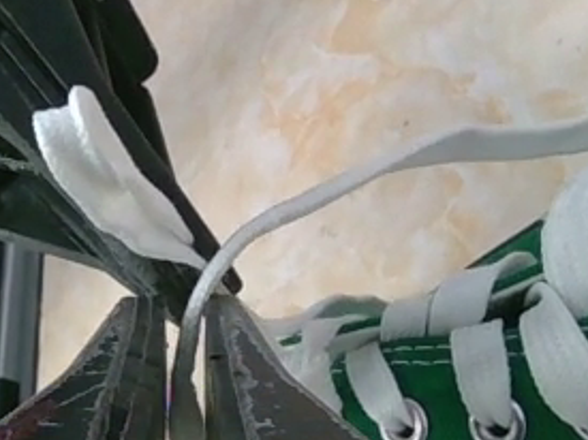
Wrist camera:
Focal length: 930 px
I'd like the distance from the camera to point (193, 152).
43 cm

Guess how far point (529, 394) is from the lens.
16 cm

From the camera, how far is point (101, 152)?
14 cm

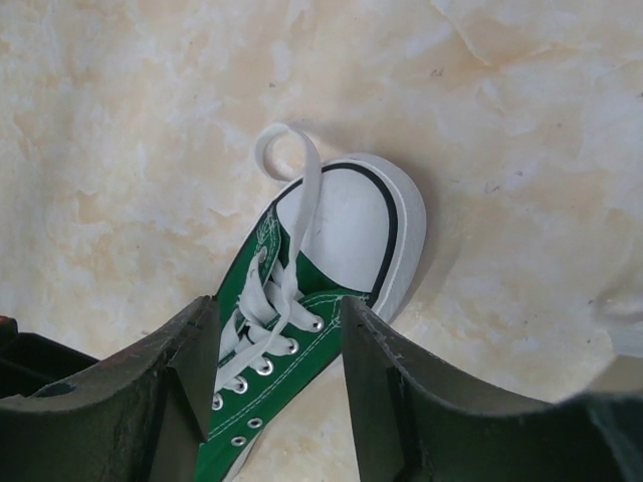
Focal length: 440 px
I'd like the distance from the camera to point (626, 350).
20 cm

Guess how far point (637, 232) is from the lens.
20 cm

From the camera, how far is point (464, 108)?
22 cm

